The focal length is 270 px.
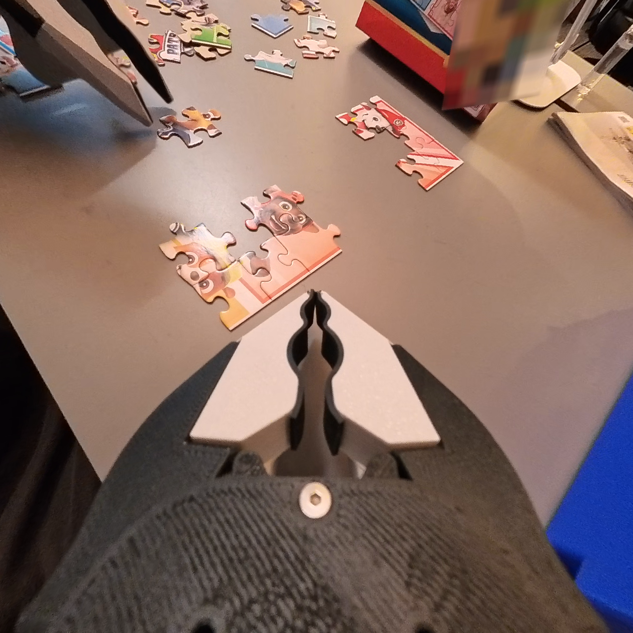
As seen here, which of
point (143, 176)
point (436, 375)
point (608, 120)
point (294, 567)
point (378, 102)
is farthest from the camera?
point (608, 120)

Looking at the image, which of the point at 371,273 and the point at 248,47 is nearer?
the point at 371,273

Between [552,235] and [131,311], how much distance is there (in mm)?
342

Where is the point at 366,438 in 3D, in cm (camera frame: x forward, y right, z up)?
(6.7, 1.3, -3.1)

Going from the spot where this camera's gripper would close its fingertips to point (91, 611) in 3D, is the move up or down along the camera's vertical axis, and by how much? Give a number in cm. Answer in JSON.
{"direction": "down", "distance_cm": 5.7}

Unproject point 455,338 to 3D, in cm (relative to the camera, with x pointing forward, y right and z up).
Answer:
(18.4, 9.6, -1.5)

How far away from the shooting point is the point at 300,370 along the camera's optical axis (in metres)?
0.158

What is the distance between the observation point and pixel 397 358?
88 mm

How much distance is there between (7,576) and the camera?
15.0 cm

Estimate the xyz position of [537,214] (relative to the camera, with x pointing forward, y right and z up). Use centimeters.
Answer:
(25.0, 20.9, 9.6)

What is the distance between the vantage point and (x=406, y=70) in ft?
1.030

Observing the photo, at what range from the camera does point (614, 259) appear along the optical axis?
0.243m

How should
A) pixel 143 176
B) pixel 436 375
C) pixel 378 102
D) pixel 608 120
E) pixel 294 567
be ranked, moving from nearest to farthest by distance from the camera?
pixel 294 567 < pixel 436 375 < pixel 143 176 < pixel 378 102 < pixel 608 120

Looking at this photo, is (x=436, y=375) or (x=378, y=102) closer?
(x=436, y=375)

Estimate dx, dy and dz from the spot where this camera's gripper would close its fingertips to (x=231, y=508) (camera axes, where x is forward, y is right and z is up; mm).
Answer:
(-104, -16, -50)

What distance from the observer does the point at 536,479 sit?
0.156 m

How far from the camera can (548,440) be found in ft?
0.544

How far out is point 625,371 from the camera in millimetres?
196

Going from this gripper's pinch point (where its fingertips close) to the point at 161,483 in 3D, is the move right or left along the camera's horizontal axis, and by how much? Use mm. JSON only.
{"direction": "left", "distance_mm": 32}

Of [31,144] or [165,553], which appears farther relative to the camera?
[31,144]

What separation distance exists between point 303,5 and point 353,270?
1.254 ft

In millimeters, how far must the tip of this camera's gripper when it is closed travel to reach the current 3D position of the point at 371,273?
60

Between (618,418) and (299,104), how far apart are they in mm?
353

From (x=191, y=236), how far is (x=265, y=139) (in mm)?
118

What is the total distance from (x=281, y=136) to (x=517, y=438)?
0.290m

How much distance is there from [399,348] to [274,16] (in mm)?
425

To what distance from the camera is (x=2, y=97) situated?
0.200 metres
